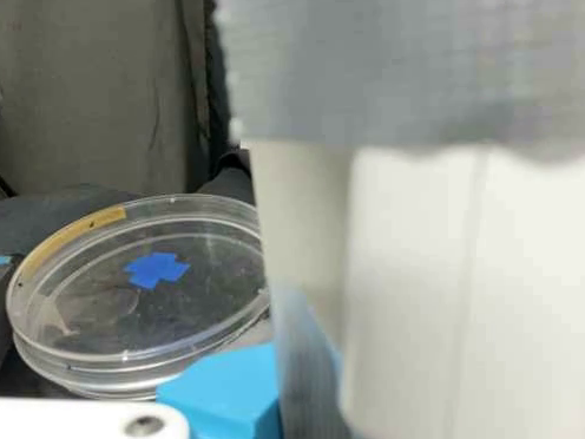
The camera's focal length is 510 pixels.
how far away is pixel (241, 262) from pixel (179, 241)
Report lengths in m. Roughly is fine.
0.03 m
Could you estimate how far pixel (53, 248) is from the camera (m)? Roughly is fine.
0.20 m
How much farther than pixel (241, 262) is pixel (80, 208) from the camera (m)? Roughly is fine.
0.06 m
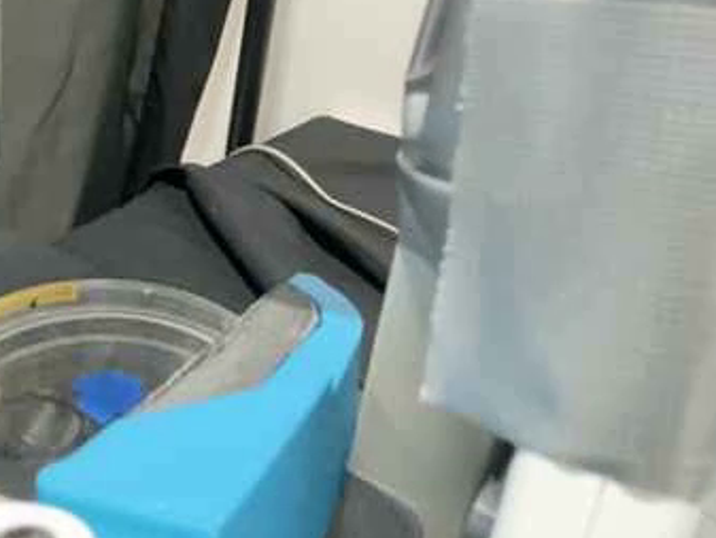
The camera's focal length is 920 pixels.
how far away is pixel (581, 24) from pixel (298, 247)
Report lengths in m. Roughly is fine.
0.70 m
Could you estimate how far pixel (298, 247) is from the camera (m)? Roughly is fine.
0.80 m
